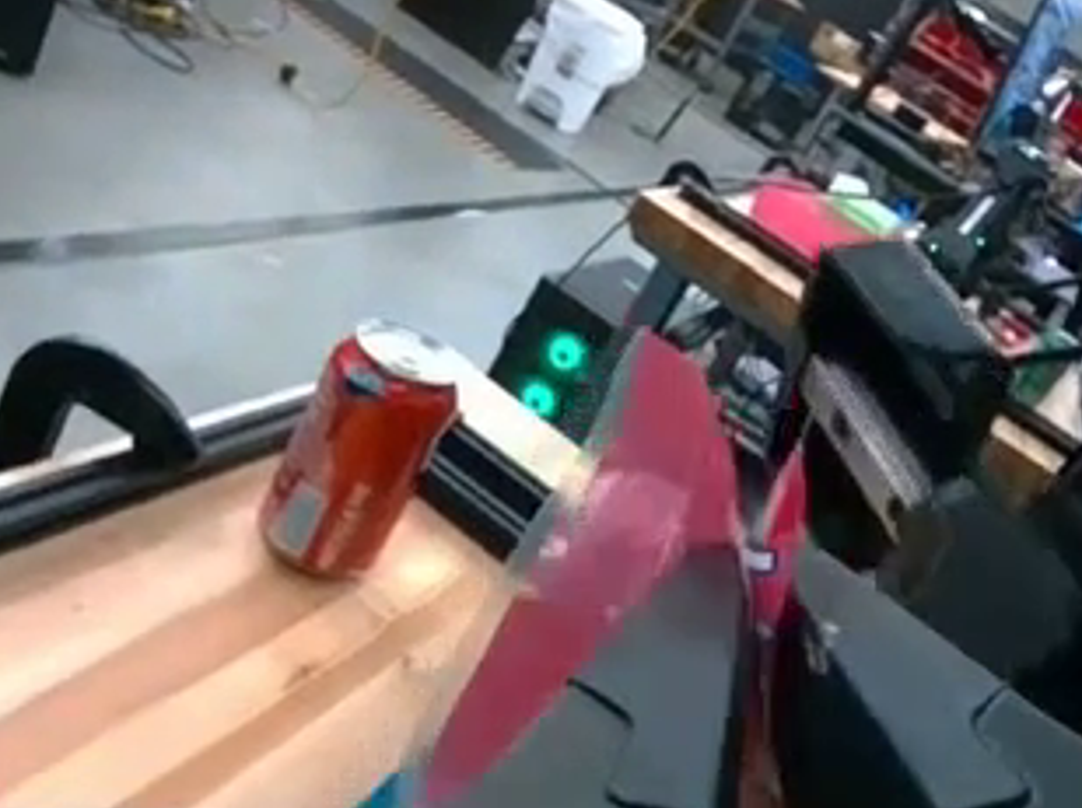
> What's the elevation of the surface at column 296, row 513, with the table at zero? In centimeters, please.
3
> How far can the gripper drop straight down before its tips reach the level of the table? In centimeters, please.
33
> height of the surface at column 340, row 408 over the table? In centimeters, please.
9
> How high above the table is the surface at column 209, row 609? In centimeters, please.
0
